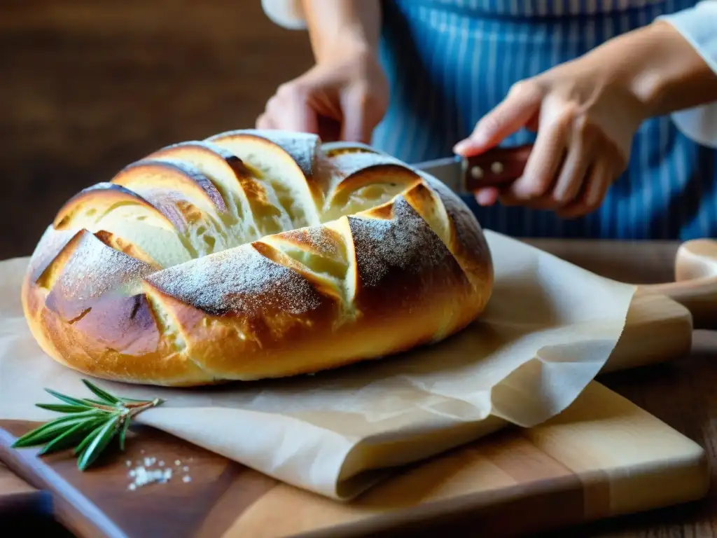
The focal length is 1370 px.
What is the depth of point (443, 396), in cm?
75.0
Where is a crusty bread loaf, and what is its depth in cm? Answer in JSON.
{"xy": [255, 262], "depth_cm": 75.9}
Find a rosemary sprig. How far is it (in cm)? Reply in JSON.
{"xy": [85, 424], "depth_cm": 72.2}
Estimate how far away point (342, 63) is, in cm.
104.6
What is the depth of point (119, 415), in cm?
72.7
